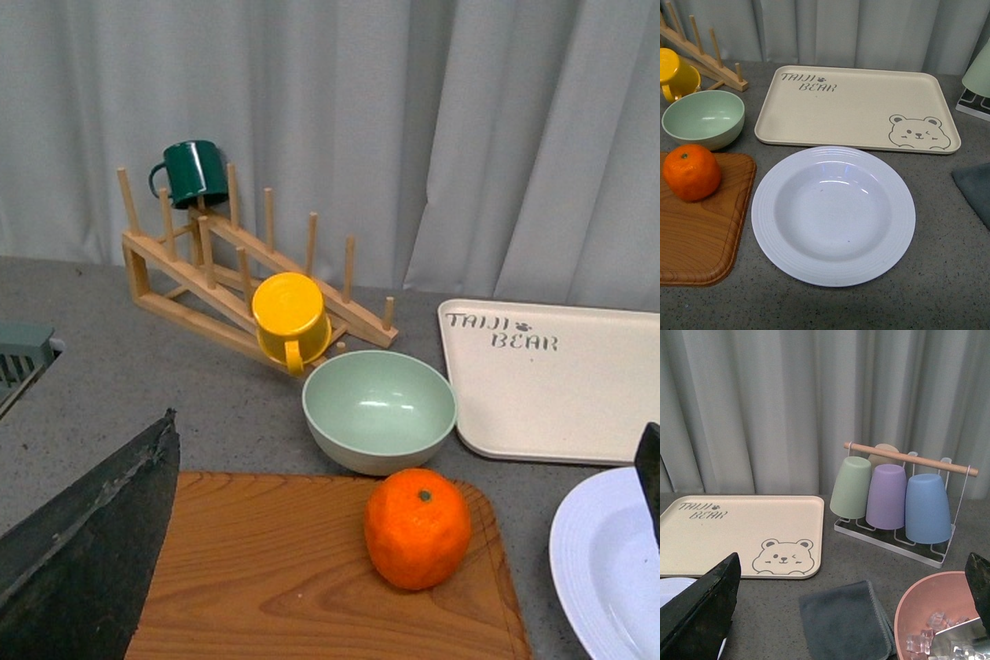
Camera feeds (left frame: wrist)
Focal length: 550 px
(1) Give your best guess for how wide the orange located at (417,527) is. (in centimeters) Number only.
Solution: 7.3
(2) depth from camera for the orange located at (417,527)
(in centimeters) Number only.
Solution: 35.1
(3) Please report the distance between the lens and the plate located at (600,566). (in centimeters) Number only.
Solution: 39.8
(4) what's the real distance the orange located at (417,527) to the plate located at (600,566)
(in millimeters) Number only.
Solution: 154
